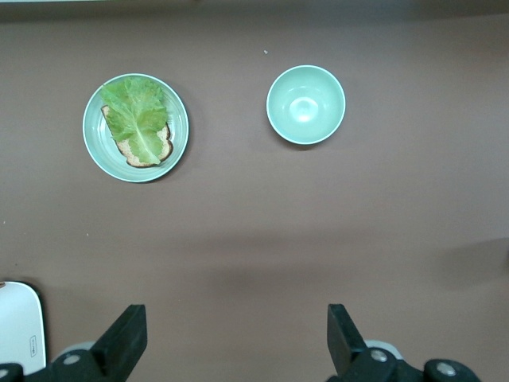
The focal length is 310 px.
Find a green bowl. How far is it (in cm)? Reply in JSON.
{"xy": [306, 103], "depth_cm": 56.9}
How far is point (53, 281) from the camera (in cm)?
61.9
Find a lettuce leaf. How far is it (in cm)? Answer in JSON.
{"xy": [137, 115], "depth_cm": 55.5}
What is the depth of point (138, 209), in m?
0.602
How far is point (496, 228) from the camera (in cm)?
58.2
